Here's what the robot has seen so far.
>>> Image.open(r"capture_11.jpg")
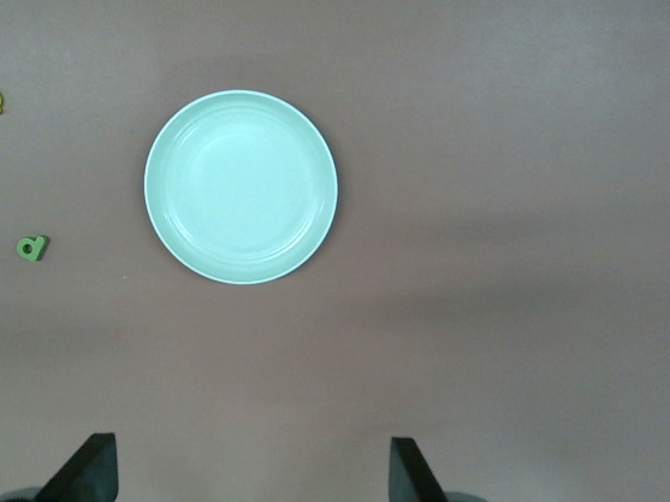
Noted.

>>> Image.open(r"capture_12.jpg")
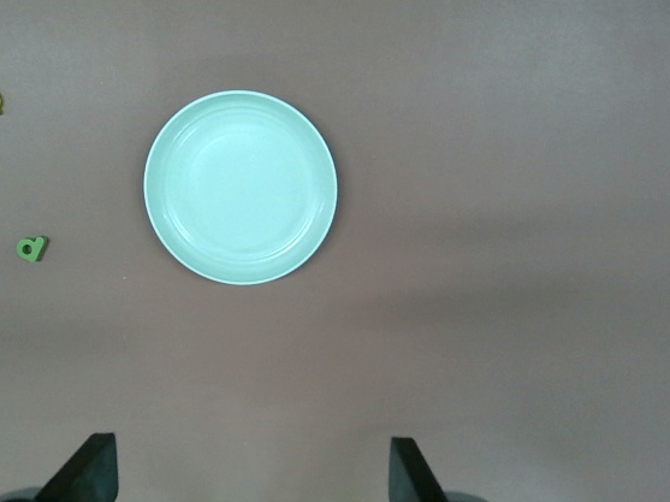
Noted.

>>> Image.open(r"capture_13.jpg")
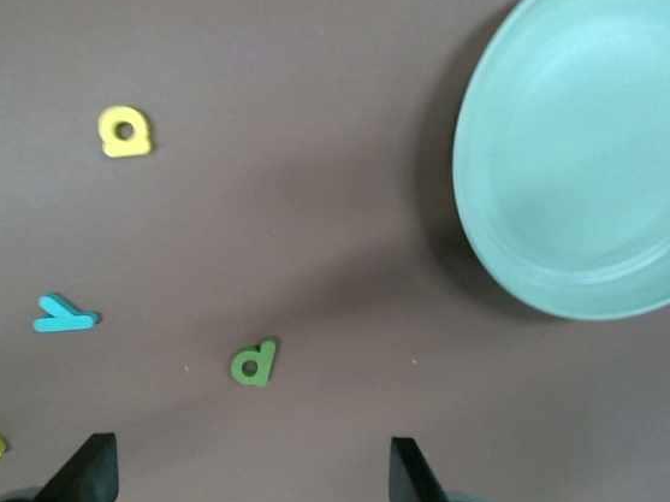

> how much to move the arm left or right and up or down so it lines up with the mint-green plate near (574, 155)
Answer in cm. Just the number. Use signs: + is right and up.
+17.9, +11.8
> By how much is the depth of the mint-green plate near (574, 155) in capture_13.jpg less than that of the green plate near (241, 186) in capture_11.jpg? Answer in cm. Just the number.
23.0
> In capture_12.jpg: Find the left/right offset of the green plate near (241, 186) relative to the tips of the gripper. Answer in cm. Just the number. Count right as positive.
-3.6
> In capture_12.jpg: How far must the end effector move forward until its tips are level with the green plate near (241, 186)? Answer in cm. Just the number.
35.0
